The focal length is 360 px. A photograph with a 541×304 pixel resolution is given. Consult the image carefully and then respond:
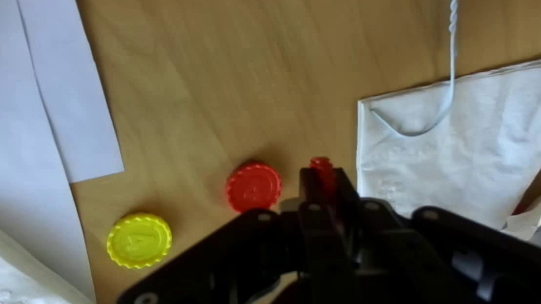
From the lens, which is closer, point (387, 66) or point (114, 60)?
point (114, 60)

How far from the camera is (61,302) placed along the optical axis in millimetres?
173

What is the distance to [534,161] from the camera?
259 millimetres

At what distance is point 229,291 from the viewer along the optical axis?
101mm

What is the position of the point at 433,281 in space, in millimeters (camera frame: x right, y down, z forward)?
(38, 30, 84)

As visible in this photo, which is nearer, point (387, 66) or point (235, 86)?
point (235, 86)

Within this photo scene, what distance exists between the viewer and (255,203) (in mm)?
197

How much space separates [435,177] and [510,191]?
0.070 metres

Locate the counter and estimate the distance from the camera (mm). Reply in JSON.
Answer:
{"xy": [218, 57], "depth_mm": 164}

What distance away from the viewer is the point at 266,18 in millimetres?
165

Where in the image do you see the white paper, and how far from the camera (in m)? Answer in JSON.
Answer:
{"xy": [87, 131], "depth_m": 0.156}

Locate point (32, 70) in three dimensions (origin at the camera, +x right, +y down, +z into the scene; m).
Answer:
(-0.095, -0.032, 0.140)

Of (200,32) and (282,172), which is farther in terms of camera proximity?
(282,172)

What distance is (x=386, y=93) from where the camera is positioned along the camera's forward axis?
0.204m

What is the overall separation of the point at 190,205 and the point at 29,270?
7.8 centimetres

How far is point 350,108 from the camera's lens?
20.0cm

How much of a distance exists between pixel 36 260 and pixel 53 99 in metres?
0.080

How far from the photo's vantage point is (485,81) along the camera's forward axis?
22.5 centimetres

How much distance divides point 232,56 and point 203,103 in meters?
0.026
